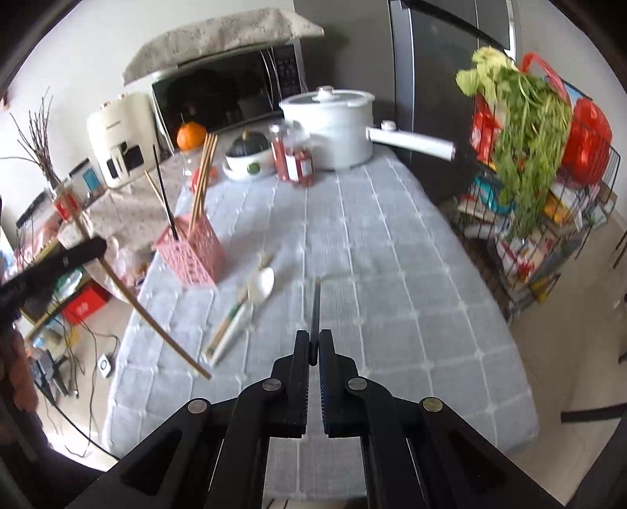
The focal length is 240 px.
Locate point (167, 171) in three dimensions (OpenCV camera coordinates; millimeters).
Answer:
(-475, -337, 621)

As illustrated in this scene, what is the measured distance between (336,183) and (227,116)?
0.424m

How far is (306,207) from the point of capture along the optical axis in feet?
1.536

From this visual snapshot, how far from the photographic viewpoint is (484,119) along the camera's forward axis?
311mm

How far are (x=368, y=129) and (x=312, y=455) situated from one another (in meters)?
0.605

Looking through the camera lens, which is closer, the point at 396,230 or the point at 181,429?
the point at 181,429

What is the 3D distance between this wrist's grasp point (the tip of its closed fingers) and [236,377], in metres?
0.186

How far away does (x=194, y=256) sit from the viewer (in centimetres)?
31.6

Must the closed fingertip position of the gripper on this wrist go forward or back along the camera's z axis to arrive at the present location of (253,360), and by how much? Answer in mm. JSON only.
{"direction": "forward", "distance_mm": 148}

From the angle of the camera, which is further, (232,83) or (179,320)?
(232,83)

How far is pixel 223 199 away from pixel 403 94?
22.52 inches

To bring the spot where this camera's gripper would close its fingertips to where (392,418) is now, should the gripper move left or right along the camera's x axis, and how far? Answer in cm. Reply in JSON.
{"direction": "right", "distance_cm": 2.0}

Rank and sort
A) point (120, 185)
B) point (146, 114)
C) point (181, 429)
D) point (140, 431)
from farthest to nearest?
1. point (120, 185)
2. point (146, 114)
3. point (140, 431)
4. point (181, 429)

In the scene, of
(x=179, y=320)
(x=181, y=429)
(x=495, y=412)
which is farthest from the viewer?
(x=179, y=320)

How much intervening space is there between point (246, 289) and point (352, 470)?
0.913ft

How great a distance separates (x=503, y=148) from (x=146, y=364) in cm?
60.2

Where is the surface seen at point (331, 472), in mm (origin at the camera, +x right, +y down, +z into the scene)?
(16, 199, 183)

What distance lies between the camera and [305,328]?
29.9cm

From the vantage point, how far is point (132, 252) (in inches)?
24.84

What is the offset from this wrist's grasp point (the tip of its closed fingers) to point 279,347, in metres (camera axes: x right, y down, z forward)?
(-0.044, 0.051, 0.157)

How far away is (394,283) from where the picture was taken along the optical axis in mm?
326

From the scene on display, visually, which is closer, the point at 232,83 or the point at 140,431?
the point at 140,431

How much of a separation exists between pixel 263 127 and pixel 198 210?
546 millimetres

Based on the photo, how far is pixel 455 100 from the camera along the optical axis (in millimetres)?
550

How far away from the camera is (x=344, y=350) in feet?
0.890

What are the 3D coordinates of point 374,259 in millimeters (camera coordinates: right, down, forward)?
(90, -26, 360)

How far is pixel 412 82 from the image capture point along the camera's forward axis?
45.0cm
